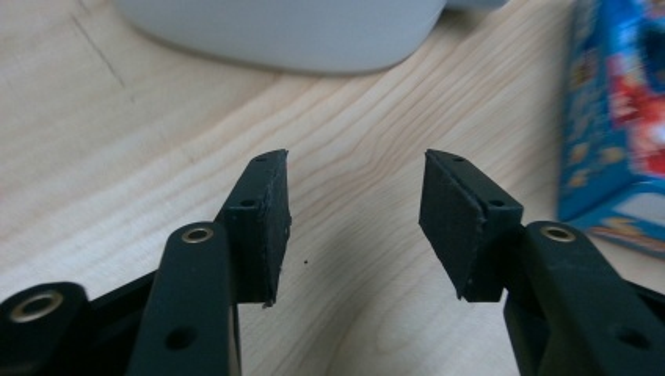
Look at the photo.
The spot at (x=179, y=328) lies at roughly 51 millimetres from the camera.
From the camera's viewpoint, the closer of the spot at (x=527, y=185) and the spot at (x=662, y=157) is the spot at (x=662, y=157).
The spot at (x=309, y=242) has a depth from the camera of 129 millimetres.
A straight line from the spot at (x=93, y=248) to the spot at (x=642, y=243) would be 205 millimetres long.
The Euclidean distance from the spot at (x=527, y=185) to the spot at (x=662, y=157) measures 44 millimetres.
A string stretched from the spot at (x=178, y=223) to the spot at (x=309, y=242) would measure 51 millimetres.
